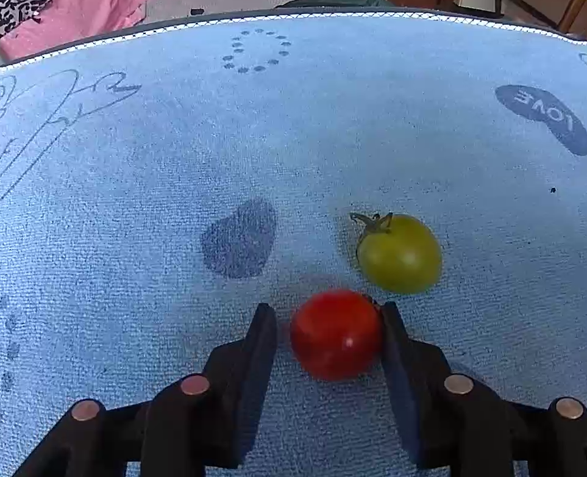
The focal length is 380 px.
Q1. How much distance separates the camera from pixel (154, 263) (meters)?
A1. 0.141

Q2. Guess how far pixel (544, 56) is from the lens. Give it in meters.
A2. 0.257

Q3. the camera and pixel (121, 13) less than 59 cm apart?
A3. No.

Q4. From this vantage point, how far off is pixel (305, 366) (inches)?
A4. 4.4

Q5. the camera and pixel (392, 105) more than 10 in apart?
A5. No.

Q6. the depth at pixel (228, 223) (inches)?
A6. 6.0

